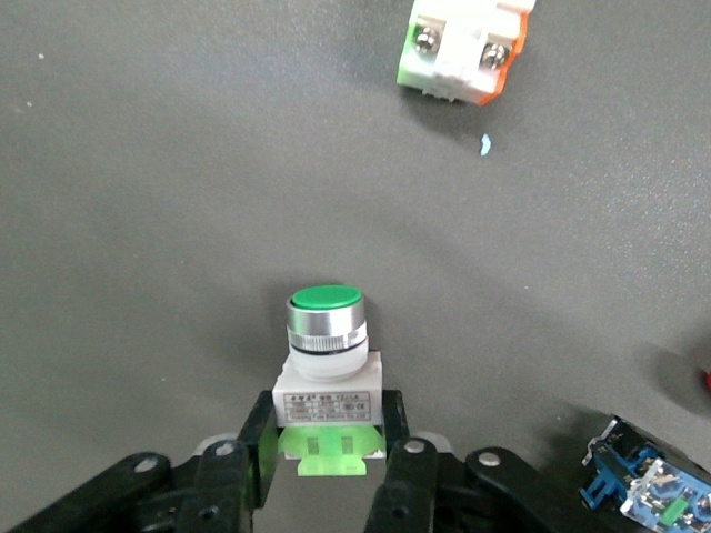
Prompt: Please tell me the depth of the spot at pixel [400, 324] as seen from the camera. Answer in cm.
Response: 16.6

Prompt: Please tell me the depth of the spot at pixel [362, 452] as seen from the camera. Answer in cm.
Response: 14.7

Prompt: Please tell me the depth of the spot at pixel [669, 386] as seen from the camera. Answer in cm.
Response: 16.6

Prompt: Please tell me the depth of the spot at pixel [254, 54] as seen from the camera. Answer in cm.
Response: 14.6

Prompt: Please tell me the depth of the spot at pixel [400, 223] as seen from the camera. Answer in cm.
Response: 15.7

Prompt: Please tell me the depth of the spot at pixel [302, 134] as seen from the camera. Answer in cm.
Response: 15.1

